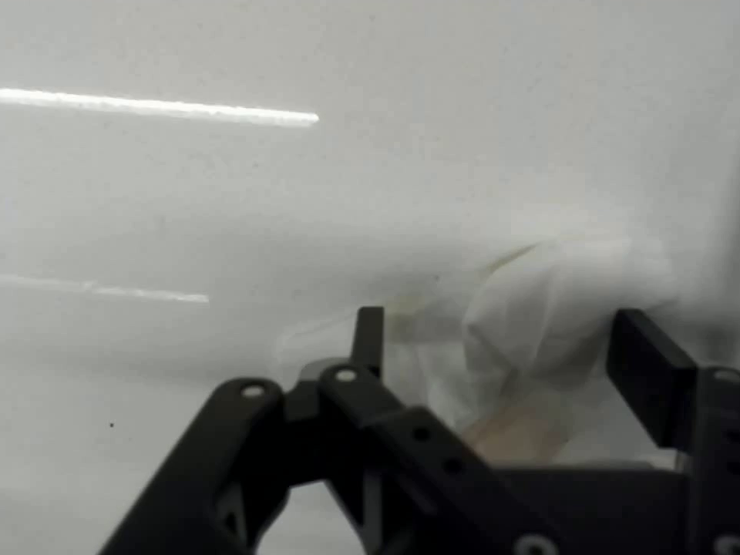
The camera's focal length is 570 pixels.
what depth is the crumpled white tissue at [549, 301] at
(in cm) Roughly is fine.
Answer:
I'd say 16 centimeters.
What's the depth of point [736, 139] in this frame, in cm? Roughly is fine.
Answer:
Close to 15 centimeters.
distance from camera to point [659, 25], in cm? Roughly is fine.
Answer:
14 centimeters from the camera.
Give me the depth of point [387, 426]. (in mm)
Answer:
It's 96 millimeters away.
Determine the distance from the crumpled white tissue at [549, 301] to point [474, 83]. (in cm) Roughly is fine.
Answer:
About 6 centimeters.
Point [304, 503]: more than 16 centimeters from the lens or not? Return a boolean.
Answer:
true
